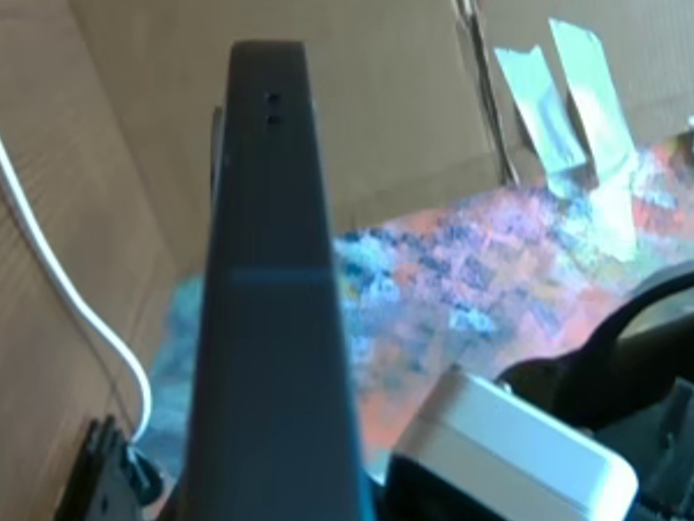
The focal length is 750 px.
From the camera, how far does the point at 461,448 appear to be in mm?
155

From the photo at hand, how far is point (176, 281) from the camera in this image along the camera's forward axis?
0.94 meters

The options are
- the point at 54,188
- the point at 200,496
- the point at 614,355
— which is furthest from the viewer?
the point at 54,188

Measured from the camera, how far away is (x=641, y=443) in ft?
0.55

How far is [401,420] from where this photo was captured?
3.613ft

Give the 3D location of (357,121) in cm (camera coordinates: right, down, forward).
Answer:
(1.1, -17.0, 91.9)

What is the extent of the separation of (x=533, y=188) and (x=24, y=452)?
71.4cm

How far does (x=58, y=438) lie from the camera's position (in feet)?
1.71

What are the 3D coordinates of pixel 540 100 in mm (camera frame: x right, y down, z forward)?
(231, -194, 931)

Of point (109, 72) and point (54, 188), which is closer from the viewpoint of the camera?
point (54, 188)

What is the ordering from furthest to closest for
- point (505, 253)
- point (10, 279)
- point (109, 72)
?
1. point (505, 253)
2. point (109, 72)
3. point (10, 279)

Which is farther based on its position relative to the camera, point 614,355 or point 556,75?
point 556,75

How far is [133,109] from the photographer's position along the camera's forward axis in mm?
890

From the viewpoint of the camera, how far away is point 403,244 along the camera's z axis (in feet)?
3.28

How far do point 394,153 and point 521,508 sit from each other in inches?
31.98

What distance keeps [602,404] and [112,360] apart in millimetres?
510

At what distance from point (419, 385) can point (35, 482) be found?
68.0cm

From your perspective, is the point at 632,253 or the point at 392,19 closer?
the point at 392,19

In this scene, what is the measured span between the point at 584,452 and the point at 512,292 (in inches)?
35.59

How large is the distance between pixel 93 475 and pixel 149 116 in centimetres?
50.1

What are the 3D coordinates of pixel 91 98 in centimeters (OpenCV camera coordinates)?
(-28.9, -18.3, 81.9)

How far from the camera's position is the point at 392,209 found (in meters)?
0.97

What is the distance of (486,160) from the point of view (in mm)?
955
